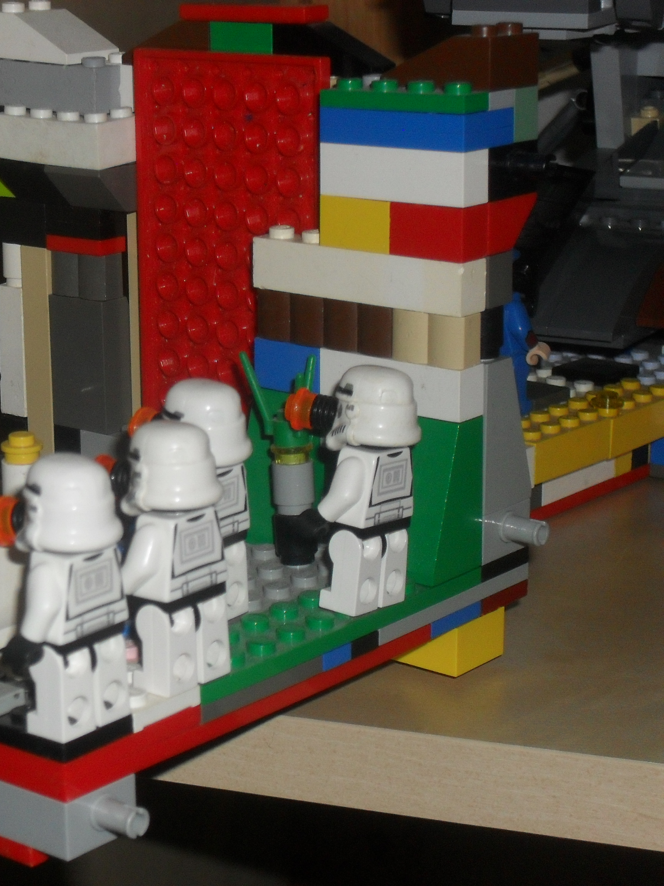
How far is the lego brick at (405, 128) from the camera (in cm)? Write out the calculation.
Edges: (319, 128), (514, 129)
Actual size ≈ 3.6 cm
Apparent size = √((514 − 319)² + (129 − 128)²) = 195 px
Focal length ≈ 2250 px
Depth = focal length × actual size / apparent size = 2250 × 3.6 / 195 = 41.5 cm
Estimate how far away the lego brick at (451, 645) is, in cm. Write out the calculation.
Edges: (397, 660), (504, 607)
Actual size ≈ 2.3 cm
Apparent size = √((504 − 397)² + (660 − 607)²) = 119 px
Depth = focal length × actual size / apparent size = 2250 × 2.3 / 119 = 43.5 cm
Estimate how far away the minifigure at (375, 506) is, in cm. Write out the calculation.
Edges: (378, 365), (352, 615)
Actual size ≈ 4.5 cm
Apparent size = √((378 − 352)² + (615 − 365)²) = 251 px
Depth = focal length × actual size / apparent size = 2250 × 4.5 / 251 = 40.3 cm
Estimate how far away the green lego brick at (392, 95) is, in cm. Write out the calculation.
Edges: (320, 92), (488, 99)
Actual size ≈ 3.0 cm
Apparent size = √((488 − 320)² + (99 − 92)²) = 168 px
Depth = focal length × actual size / apparent size = 2250 × 3.0 / 168 = 40.2 cm
